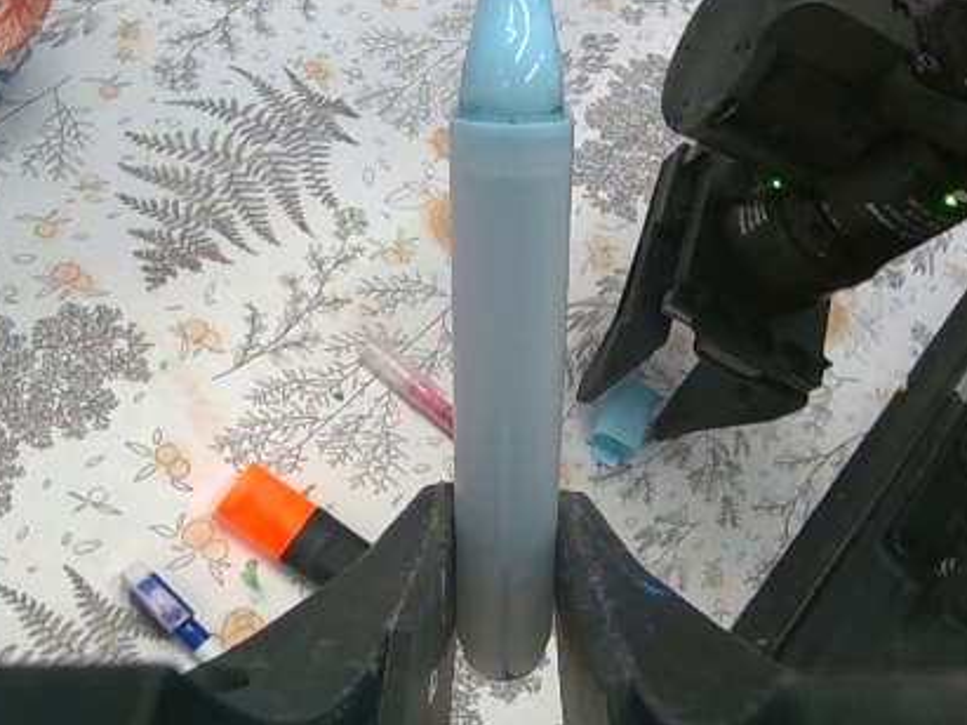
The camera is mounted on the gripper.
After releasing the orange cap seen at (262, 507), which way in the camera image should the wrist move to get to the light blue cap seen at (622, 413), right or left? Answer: Right.
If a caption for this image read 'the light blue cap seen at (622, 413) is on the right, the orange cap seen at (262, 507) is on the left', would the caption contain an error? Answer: No.
